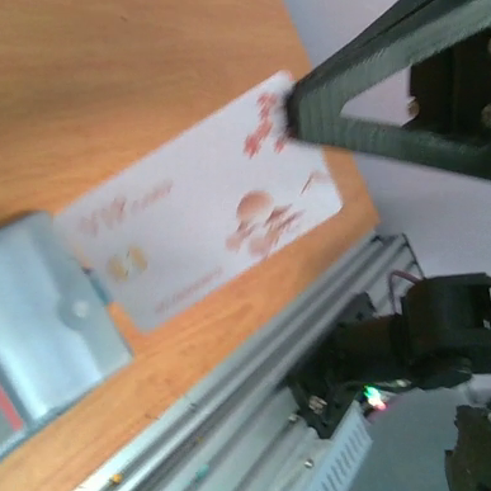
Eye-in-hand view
Along where the gripper points, the separation between its tips and the thin credit card @ <225, 194> is 83 mm.
The vertical component of the thin credit card @ <225, 194>'s offset from the gripper axis, in the wrist image, is 20 mm up.
